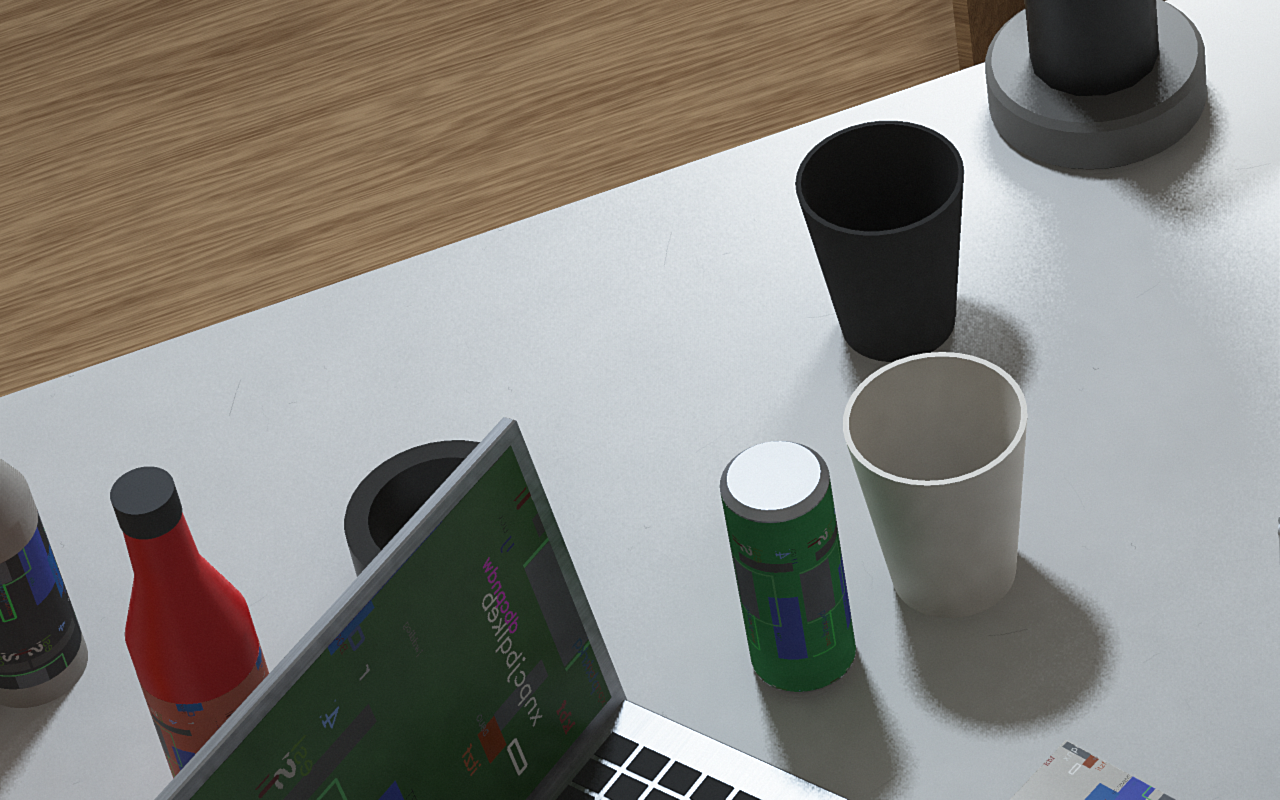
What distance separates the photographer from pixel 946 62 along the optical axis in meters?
3.552

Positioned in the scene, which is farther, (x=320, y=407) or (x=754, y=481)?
(x=320, y=407)

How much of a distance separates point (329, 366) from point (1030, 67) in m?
0.427

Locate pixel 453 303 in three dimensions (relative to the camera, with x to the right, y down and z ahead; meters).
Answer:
(-0.104, -0.054, 2.204)

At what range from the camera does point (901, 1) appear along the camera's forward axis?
362.1 centimetres

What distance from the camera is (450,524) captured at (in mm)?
1831

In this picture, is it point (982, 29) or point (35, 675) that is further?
point (982, 29)

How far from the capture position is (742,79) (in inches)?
140.75

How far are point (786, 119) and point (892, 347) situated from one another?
4.700ft

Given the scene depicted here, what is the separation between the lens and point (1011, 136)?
2220mm

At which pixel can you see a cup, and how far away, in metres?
[942, 437], 1.994 metres

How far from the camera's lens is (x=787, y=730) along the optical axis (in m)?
1.954

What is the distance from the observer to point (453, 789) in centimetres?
187.4

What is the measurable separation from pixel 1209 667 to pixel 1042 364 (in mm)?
230

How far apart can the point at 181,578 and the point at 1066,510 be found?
0.476 meters

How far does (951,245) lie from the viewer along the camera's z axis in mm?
2075

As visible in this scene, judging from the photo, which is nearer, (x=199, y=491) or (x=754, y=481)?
(x=754, y=481)

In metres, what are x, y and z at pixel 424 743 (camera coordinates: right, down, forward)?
(-0.101, 0.161, 1.850)
